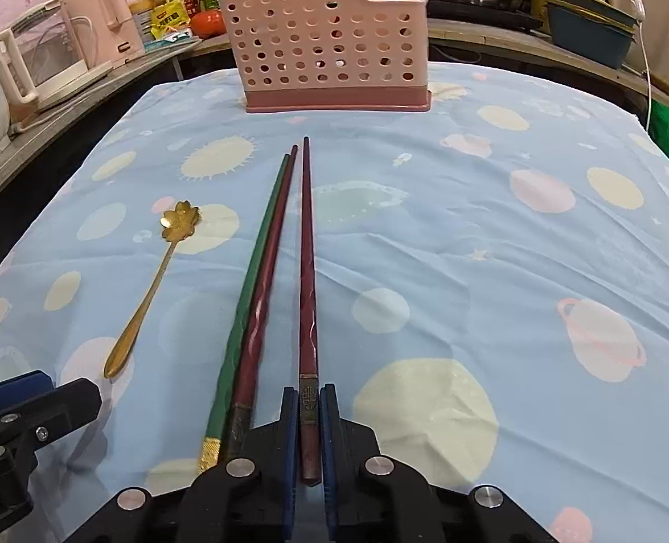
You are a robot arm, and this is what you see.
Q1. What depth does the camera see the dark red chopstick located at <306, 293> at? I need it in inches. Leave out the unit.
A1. 6.1

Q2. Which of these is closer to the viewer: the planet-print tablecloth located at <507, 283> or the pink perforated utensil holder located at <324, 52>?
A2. planet-print tablecloth

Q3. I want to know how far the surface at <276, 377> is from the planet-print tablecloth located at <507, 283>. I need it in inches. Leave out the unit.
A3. 4.4

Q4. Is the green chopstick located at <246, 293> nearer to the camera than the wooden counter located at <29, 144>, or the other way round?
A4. green chopstick

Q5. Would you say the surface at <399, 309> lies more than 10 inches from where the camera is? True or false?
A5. False

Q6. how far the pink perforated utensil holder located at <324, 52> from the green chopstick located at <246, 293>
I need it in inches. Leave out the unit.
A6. 9.3

